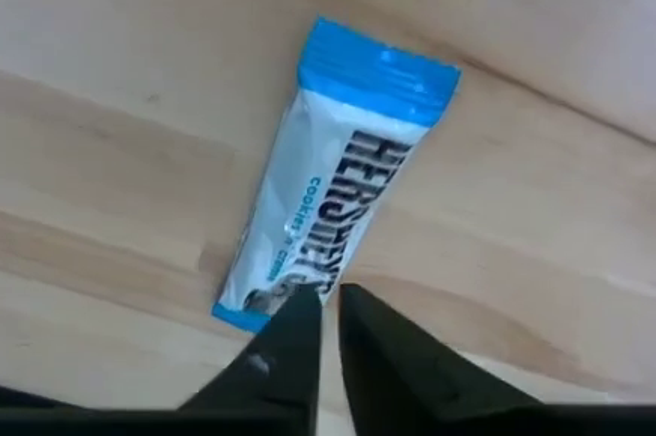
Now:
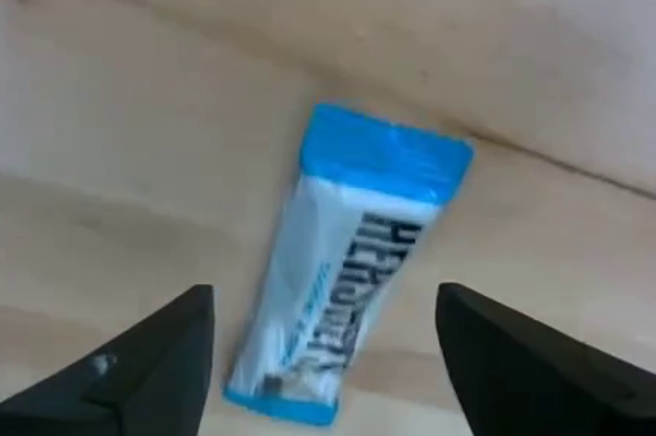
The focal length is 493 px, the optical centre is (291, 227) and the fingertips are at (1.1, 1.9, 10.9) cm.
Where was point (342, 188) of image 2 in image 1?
[335, 105]
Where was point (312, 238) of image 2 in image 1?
[304, 153]
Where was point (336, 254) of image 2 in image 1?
[325, 170]
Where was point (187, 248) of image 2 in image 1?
[187, 165]
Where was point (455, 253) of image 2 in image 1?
[438, 177]
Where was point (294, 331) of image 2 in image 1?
[282, 247]
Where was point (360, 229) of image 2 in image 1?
[349, 146]
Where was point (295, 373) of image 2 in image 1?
[282, 290]
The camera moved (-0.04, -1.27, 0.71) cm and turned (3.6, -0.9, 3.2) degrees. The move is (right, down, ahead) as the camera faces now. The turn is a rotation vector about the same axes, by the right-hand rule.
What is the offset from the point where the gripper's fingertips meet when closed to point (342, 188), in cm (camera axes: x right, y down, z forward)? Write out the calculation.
Same point in image 1: (335, 105)
Lens distortion: small
Corrected for the turn = (335, 105) rotated by (-3.6, 0.9, -3.2) degrees = (336, 135)
Parallax in y = 135 − 188 = -53 px
Pixels from centre = 135 − 227 = -92 px
Depth = (focal length × move down − pixels from centre × move ahead) ÷ parallax = (493 × (-1.27) − (-92) × 0.71) ÷ (-53) = (-626.11 − (-65.32)) ÷ (-53) = -560.79 ÷ (-53) = 10.6 cm
Right of the camera = (x − centre x) × depth ÷ focal length = (342 − 291) × 10.6 ÷ 493 = 1.1 cm
Down from the camera = (y − centre y) × depth ÷ focal length = (188 − 227) × 10.6 ÷ 493 = -0.8 cm
From the fingertips = (right, down, depth) − fingertips = (1.1, -0.8, 10.6) − (1.1, 1.9, 10.9) = (0.0, -2.7, -0.3) cm
Between the fingers? no
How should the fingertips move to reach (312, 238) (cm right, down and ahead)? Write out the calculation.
Same point in image 1: (304, 153)
Lens distortion: small
Corrected for the turn = (304, 153) rotated by (-3.6, 0.9, -3.2) degrees = (308, 184)
Parallax in y = 184 − 238 = -54 px
Pixels from centre = 184 − 227 = -43 px
Depth = (focal length × move down − pixels from centre × move ahead) ÷ parallax = (493 × (-1.27) − (-43) × 0.71) ÷ (-54) = (-626.11 − (-30.53)) ÷ (-54) = -595.58 ÷ (-54) = 11.0 cm
Right of the camera = (x − centre x) × depth ÷ focal length = (312 − 291) × 11.0 ÷ 493 = 0.5 cm
Down from the camera = (y − centre y) × depth ÷ focal length = (238 − 227) × 11.0 ÷ 493 = 0.2 cm
From the fingertips = (right, down, depth) − fingertips = (0.5, 0.2, 11.0) − (1.1, 1.9, 10.9) = (-0.6, -1.7, 0.1) cm
Between the fingers? maybe
